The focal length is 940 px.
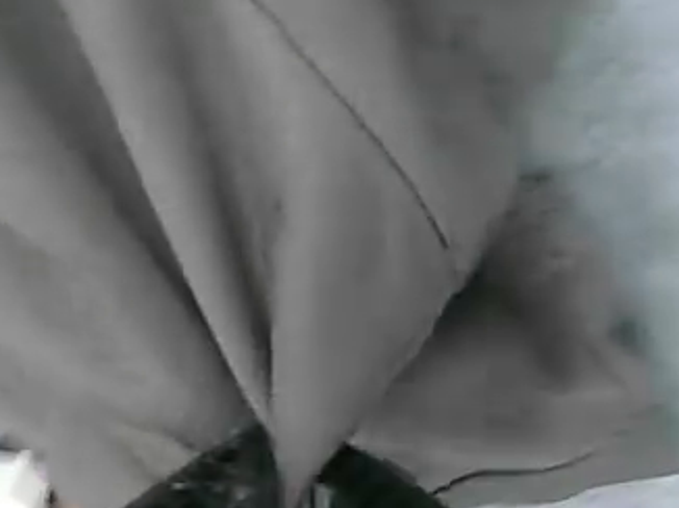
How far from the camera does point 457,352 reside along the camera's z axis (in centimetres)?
16.9

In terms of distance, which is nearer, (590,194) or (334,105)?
(334,105)

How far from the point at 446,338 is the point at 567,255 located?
1.02 inches

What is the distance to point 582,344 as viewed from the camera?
168mm

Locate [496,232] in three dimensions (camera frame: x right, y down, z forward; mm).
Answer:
(27, -4, 164)

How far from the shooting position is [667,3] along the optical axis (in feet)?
0.49

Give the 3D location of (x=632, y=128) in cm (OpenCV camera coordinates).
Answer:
(4.9, -2.1, 16.0)

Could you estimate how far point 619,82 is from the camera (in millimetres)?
157

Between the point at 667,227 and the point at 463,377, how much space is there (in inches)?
1.75

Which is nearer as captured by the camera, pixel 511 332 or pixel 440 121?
pixel 440 121

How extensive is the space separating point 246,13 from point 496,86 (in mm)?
43

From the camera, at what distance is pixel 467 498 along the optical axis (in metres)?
0.19

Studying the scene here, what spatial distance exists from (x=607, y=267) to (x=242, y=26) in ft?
0.26

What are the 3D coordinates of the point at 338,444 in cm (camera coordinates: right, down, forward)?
(0.0, 2.9, 14.2)

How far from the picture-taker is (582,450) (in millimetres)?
176

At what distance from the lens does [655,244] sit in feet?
0.56

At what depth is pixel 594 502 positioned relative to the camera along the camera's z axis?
20.7cm

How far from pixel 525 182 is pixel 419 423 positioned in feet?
0.15

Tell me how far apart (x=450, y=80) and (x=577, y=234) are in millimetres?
40

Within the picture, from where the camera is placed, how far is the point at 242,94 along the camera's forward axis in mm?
143
